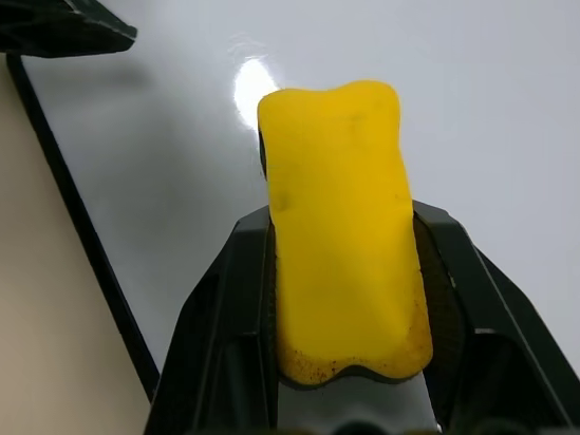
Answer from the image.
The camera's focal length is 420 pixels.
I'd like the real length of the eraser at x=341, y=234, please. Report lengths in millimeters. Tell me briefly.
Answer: At its longest, the eraser at x=341, y=234 measures roughly 58 mm.
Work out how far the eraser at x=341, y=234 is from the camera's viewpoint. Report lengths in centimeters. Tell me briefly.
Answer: The depth of the eraser at x=341, y=234 is 7.9 cm.
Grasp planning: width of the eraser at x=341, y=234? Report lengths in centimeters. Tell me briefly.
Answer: The width of the eraser at x=341, y=234 is 2.7 cm.
